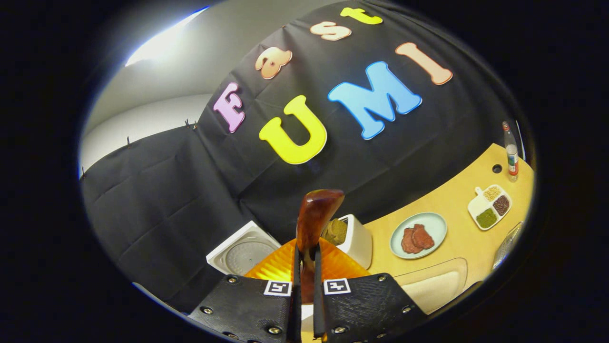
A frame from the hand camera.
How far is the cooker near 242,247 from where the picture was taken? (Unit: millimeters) 380 millimeters
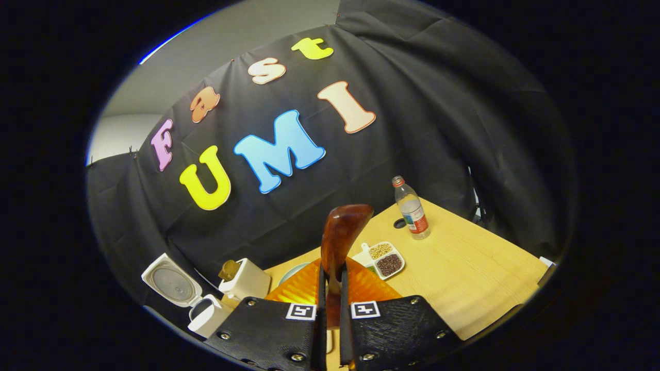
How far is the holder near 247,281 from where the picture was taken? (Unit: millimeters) 467 millimeters
